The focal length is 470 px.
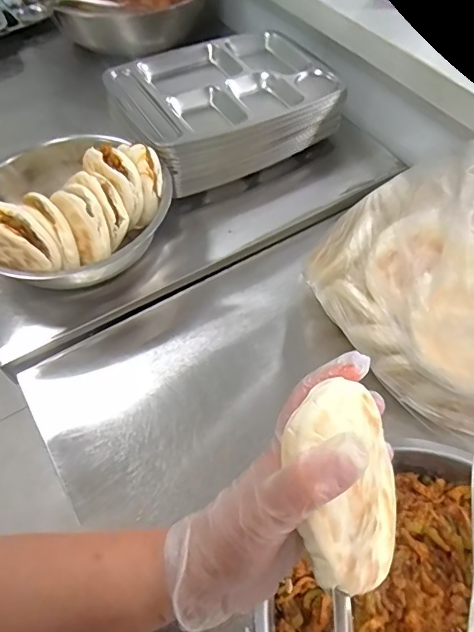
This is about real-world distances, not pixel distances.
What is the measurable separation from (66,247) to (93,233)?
0.037 m

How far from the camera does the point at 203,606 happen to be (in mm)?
255

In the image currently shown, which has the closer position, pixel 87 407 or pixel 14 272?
pixel 14 272

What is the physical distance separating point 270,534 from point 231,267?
50.5cm

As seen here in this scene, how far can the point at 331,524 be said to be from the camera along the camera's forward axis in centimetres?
23.4

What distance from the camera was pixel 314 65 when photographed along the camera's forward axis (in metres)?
0.751

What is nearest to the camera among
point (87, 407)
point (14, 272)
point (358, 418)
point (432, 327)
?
point (358, 418)

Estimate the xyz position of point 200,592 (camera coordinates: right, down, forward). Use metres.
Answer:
(-0.020, 0.149, 0.252)

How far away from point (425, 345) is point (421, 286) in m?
0.058

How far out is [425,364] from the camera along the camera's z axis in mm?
459

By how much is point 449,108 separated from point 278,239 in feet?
1.016

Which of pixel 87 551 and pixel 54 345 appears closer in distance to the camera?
pixel 87 551

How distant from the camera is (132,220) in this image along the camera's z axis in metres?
0.640

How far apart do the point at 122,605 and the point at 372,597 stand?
237 millimetres

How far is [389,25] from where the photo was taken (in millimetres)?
714

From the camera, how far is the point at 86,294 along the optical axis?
66.2 cm

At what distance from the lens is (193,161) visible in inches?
27.04

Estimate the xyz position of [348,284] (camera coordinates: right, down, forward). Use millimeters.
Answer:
(127, -36, 530)

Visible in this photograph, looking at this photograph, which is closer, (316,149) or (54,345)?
(54,345)

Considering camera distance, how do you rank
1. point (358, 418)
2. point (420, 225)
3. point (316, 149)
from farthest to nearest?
point (316, 149)
point (420, 225)
point (358, 418)

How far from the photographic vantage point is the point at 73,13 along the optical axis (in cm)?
92.4

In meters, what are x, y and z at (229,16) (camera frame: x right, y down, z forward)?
(-0.015, -0.637, 0.993)

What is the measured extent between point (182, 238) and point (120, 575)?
590 millimetres
